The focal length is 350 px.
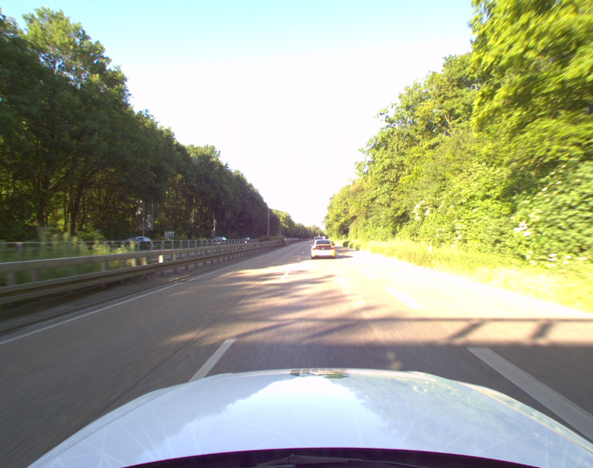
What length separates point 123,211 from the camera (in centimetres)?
4395

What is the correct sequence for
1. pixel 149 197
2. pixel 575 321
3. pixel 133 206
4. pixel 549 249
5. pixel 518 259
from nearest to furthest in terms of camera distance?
pixel 575 321
pixel 549 249
pixel 518 259
pixel 149 197
pixel 133 206

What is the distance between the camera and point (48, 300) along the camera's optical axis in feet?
26.0

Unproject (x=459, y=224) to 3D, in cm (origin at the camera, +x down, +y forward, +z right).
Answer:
(-55, 1948, 936)

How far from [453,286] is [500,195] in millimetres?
8476

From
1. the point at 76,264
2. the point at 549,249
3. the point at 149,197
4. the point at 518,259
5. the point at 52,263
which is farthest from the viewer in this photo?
the point at 149,197

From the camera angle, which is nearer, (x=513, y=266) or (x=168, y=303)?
(x=168, y=303)

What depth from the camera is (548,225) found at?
35.7 feet

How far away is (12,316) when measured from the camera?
6.84 m

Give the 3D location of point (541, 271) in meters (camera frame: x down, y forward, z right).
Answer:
(1.16, 10.63, 7.78)

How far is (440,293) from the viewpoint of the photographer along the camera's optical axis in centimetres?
925

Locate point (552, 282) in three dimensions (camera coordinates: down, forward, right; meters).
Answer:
(1.22, 8.52, 6.52)

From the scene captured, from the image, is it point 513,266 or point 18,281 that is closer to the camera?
point 18,281

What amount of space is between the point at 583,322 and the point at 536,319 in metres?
0.73

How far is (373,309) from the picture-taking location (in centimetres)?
738

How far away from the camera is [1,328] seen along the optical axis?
631 centimetres

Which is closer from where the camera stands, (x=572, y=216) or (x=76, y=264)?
(x=76, y=264)

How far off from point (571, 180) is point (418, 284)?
17.6 feet

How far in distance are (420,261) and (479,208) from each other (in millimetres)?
4025

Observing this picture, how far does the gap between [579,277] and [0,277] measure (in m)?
12.8

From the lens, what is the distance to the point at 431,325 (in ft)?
19.3

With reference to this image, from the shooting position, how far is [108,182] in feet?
135

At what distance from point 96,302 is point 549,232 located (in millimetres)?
13110
